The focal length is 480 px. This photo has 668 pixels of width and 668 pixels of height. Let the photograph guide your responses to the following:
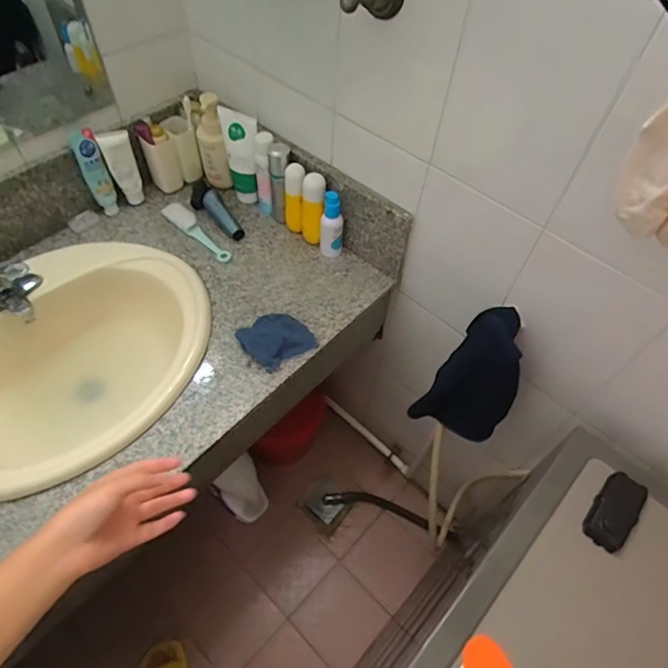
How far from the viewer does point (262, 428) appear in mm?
879

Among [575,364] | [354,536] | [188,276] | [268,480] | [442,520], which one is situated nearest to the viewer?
[575,364]

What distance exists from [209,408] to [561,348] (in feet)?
1.93

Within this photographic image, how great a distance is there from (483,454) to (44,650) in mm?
1138

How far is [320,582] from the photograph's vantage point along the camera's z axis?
1.38m

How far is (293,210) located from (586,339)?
59.0 cm

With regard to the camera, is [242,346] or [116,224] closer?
[242,346]

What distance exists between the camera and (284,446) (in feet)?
5.26

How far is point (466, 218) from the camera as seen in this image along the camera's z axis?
0.83m

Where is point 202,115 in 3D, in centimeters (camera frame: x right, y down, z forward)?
(-27.4, -45.2, 99.1)

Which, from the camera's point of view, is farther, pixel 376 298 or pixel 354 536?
pixel 354 536

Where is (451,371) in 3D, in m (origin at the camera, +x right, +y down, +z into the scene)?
(0.204, 0.065, 0.830)

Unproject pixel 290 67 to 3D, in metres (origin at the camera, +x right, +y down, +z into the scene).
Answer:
(-0.084, -0.512, 0.919)

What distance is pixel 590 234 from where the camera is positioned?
64.8 centimetres

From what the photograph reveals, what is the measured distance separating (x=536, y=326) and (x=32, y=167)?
965mm

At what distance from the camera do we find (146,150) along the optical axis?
3.334 feet

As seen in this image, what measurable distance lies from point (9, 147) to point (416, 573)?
1398mm

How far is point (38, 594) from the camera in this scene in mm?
402

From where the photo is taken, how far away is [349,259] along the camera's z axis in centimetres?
97.7

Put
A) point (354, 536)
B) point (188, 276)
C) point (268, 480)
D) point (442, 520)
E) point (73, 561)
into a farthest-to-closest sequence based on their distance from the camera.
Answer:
point (268, 480) > point (354, 536) > point (442, 520) > point (188, 276) > point (73, 561)

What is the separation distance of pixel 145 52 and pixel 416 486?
130.1cm

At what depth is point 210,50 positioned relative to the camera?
95.4 centimetres

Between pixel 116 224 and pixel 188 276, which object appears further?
pixel 116 224
